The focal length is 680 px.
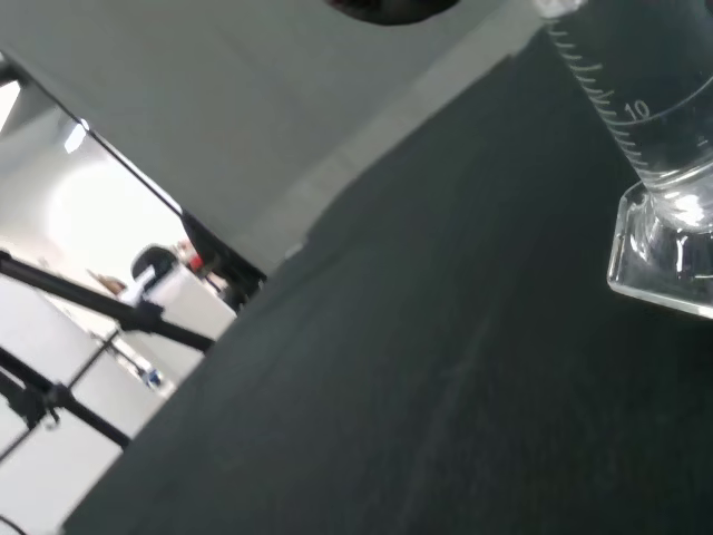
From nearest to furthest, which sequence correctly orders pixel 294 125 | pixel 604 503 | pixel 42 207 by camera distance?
pixel 604 503
pixel 294 125
pixel 42 207

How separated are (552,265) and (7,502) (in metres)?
2.329

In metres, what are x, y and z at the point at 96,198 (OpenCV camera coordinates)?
(-2.181, -0.580, 5.687)

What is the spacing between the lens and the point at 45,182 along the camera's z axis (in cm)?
559.3

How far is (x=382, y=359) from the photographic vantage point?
308 mm

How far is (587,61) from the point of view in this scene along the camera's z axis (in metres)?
0.128

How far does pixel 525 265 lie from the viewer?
26.8 cm

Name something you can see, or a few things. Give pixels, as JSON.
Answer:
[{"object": "clear tube", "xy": [636, 105]}]

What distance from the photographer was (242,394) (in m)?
0.462

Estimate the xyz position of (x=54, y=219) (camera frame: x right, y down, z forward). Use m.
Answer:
(-2.474, -0.403, 5.565)

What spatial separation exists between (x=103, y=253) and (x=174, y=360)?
3272 mm

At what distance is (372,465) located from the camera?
0.774ft

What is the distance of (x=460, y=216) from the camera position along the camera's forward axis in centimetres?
39.3

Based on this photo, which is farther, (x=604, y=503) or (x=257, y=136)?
(x=257, y=136)

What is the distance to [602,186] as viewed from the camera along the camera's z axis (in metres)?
0.272

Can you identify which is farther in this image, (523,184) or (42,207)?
(42,207)

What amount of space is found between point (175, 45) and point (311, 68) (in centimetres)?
34.6
